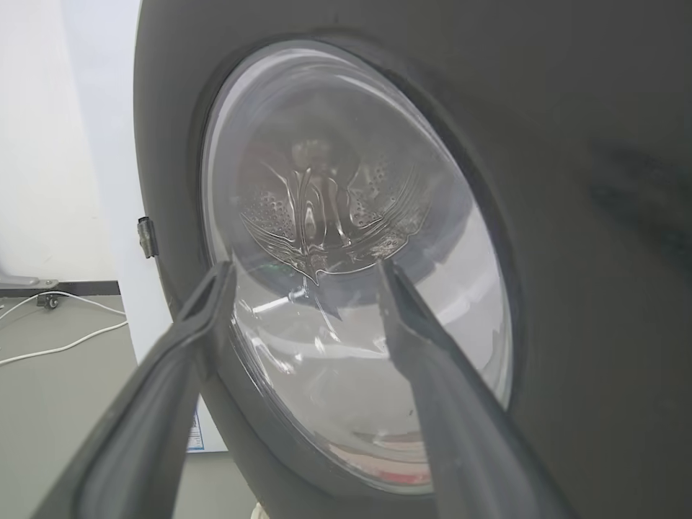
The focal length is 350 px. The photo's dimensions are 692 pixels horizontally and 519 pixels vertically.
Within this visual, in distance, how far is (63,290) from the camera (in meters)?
1.019

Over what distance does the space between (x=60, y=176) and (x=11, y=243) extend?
0.281 metres

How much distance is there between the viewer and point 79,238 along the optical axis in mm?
968

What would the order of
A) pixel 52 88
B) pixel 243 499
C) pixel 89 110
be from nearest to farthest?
pixel 89 110 < pixel 243 499 < pixel 52 88

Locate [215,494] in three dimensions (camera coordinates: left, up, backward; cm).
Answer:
(21.5, -39.1, -57.0)

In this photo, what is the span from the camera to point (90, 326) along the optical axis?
0.930 m

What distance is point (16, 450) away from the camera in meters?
0.595

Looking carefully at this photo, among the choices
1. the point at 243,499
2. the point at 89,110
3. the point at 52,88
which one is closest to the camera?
the point at 89,110

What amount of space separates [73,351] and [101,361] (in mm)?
102

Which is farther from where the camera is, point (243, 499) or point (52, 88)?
point (52, 88)

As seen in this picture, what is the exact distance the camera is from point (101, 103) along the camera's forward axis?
344 millimetres

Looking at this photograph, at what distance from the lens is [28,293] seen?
3.243 feet

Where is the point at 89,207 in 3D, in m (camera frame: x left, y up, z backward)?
(0.728, 0.146, -0.931)

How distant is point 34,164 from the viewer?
2.806ft

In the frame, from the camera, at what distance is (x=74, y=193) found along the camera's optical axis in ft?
2.979

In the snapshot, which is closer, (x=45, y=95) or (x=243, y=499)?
(x=243, y=499)

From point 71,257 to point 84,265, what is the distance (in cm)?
4.4

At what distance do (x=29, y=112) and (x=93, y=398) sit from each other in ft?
2.411

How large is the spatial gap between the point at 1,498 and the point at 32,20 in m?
1.000

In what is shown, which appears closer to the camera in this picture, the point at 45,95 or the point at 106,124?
the point at 106,124

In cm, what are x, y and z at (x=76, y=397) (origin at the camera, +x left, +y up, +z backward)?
(58.8, -30.5, -71.8)

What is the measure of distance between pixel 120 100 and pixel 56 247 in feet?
2.930

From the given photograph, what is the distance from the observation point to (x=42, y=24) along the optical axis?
0.722 m
